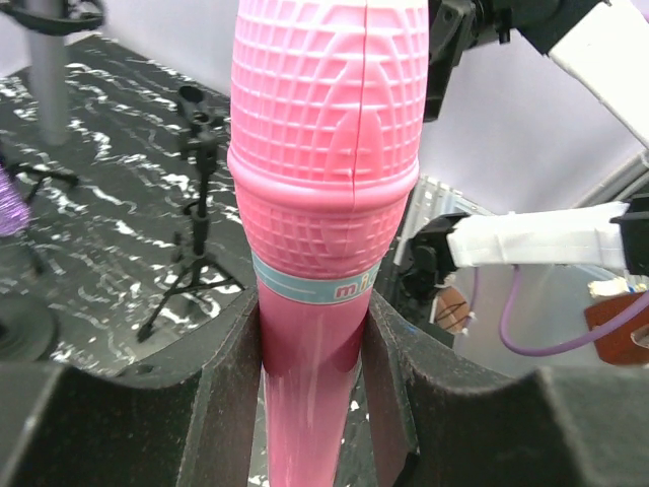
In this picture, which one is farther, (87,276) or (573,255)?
(87,276)

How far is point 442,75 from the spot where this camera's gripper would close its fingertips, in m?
0.283

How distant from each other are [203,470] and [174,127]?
73.8 cm

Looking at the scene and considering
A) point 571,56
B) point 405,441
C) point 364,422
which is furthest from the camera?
point 364,422

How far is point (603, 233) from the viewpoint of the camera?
1.312ft

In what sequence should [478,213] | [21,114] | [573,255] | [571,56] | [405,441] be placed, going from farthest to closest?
[478,213], [21,114], [573,255], [571,56], [405,441]

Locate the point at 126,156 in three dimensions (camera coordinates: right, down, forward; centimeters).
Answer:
(-31.3, -14.8, 64.7)

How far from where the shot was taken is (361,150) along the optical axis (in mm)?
76

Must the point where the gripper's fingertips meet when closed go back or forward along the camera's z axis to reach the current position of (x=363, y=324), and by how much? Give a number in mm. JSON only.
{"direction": "back", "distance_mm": 30}

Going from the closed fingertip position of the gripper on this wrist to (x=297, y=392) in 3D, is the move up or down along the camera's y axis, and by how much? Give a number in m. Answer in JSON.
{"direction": "down", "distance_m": 0.028}

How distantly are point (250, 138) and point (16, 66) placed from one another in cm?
85.0

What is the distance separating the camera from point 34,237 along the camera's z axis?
0.524 meters

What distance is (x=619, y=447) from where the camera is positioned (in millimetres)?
30

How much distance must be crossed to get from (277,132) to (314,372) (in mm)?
74

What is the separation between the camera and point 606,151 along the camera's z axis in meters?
0.686

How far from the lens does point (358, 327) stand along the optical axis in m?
0.116

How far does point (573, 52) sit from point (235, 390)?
16.29 inches

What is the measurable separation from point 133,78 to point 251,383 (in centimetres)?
82.3

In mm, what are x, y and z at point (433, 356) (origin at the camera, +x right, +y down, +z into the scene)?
(24, 23, 82)

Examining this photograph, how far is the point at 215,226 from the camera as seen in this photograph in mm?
618

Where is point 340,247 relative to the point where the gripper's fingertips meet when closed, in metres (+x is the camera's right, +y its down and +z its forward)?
(0.007, -0.018, -0.061)

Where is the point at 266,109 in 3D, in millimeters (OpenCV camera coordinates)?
(-10, -26, 76)

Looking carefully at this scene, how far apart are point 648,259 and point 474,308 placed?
0.318 meters

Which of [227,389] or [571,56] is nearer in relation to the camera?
[227,389]

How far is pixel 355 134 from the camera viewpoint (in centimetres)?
7.4

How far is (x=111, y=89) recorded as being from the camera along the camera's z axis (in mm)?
729

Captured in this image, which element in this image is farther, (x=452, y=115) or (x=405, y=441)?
(x=452, y=115)
